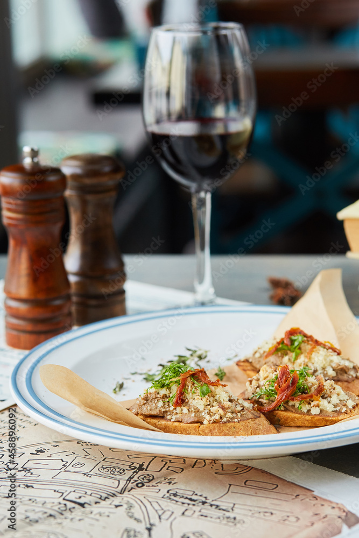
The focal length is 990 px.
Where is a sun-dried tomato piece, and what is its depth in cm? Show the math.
Location: (305, 335)
Edge pixels: (272, 346), (340, 350)
Span in the image = sqrt((340 - 272)^2 + (350 - 346)^2) = 68 px
Physical span ≈ 4.7 cm
Distance = focal length * physical span / span in the image = 990 * 4.7 / 68 = 68.4 cm
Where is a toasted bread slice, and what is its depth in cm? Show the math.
Location: (216, 428)
Edge pixels: (138, 415), (275, 428)
Span in the image = sqrt((275 - 138)^2 + (428 - 415)^2) = 138 px
Physical span ≈ 8.1 cm
Distance = focal length * physical span / span in the image = 990 * 8.1 / 138 = 58.1 cm
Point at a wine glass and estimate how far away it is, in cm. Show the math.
Location: (199, 117)
Edge pixels: (197, 25), (203, 302)
Span in the image = sqrt((203 - 197)^2 + (302 - 25)^2) = 277 px
Physical span ≈ 22.8 cm
Distance = focal length * physical span / span in the image = 990 * 22.8 / 277 = 81.5 cm
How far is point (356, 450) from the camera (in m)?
0.582
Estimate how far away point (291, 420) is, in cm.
59.7
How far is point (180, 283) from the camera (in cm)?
97.2
